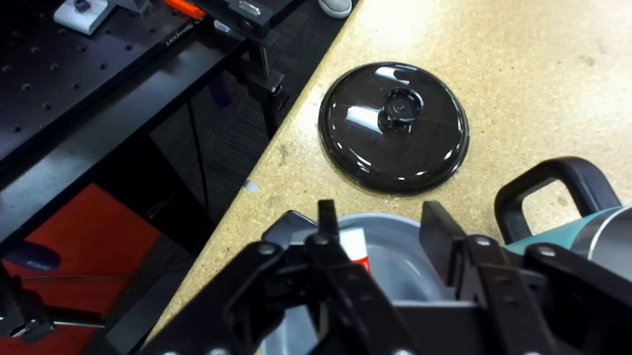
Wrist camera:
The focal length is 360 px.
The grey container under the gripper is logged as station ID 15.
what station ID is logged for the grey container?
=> The grey container is logged as station ID 15.
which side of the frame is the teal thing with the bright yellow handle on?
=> The teal thing is on the right, but its handle is black, not yellow.
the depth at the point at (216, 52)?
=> roughly 304 mm
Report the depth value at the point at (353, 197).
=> roughly 276 mm
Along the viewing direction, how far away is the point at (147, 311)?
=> roughly 871 mm
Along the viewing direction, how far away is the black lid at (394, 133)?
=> roughly 284 mm
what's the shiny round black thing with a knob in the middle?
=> It's a lid, like one for a pot or dish.
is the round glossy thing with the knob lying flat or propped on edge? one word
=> Flat
